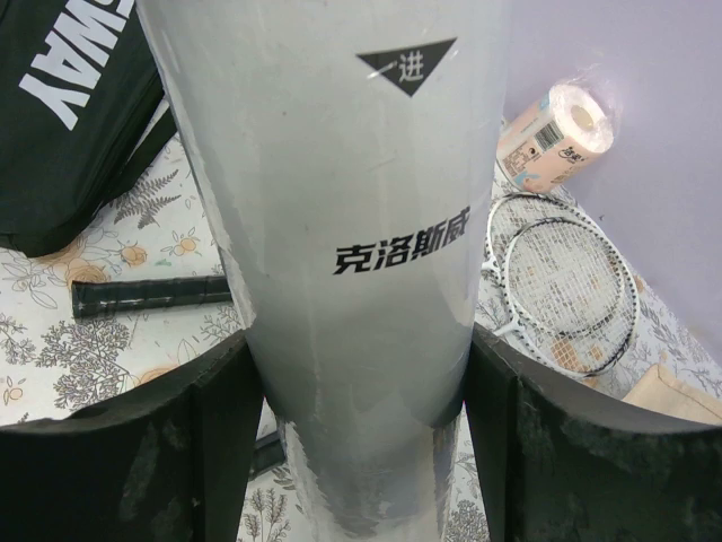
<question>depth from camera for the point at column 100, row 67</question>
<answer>Looks like 41.2 centimeters.</answer>
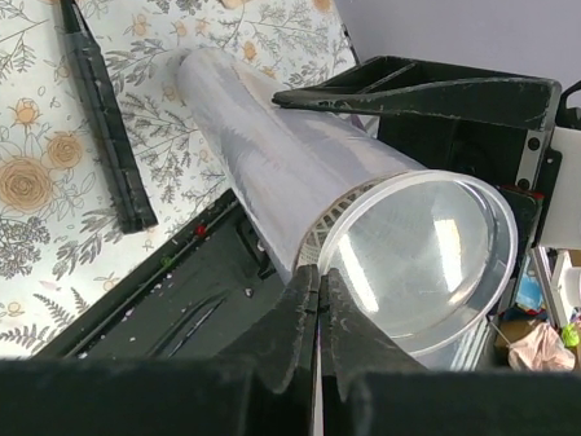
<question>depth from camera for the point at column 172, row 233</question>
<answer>Looks like 48.4 centimeters.</answer>
